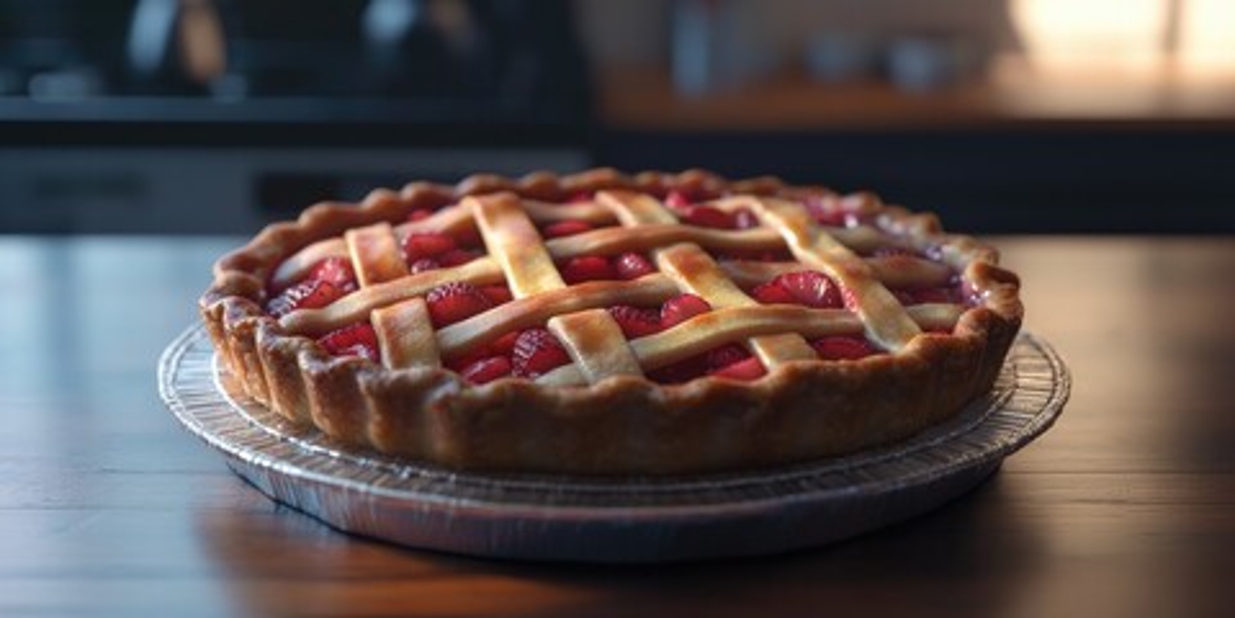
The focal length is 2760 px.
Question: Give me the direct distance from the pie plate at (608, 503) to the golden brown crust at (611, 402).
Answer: That's roughly 29 mm.

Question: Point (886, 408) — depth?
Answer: It's 804 mm away.

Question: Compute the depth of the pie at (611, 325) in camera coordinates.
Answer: I'd estimate 818 mm.

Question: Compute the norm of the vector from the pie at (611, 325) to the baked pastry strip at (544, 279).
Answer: Roughly 54 mm.

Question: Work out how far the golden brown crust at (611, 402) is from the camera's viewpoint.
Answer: Maybe 772 mm.

